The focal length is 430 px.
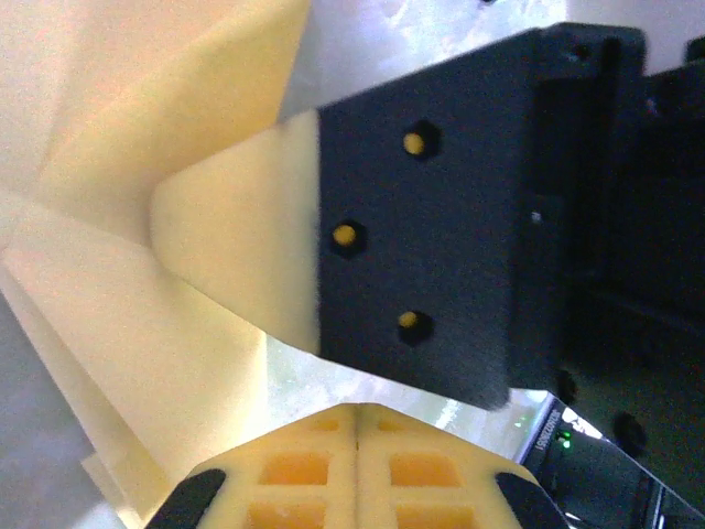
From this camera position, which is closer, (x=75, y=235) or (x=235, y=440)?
(x=75, y=235)

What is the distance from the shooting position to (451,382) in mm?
66

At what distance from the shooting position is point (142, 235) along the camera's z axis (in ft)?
0.275

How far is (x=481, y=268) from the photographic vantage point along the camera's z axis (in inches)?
2.46

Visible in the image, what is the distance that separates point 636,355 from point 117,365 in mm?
91

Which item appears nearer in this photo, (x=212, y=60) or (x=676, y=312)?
(x=676, y=312)

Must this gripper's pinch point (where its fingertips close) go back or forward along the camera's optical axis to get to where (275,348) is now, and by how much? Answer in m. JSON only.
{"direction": "forward", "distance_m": 0.019}

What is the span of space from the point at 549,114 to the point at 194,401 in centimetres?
9.2

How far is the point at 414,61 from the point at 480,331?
0.362ft

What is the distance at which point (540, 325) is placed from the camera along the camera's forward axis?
0.239 feet

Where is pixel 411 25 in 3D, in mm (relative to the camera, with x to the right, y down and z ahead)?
(19, -77, 139)

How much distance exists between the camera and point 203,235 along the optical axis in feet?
0.233

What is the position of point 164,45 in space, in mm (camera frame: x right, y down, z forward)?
(-36, -42, 82)

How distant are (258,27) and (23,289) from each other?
0.071 meters

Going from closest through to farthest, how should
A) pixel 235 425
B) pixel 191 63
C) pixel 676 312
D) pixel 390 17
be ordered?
pixel 676 312 < pixel 191 63 < pixel 235 425 < pixel 390 17

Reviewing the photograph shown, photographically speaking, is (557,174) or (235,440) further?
(235,440)

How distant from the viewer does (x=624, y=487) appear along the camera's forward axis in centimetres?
29.5

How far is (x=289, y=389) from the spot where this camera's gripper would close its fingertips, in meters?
0.032

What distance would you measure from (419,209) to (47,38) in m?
0.065

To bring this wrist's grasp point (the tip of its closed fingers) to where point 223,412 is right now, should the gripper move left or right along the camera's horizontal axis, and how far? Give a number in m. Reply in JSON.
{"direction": "left", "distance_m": 0.032}

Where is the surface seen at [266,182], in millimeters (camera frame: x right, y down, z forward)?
(-12, -12, 61)

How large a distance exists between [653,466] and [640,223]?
36 mm

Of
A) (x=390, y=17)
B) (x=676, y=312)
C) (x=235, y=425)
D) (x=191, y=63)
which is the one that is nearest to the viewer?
(x=676, y=312)

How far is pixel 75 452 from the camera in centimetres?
8.0

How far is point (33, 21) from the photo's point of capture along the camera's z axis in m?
0.066

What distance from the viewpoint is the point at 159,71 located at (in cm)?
8.2

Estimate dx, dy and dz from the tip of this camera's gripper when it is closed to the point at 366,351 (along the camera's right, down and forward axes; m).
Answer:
(0.001, -0.017, -0.030)
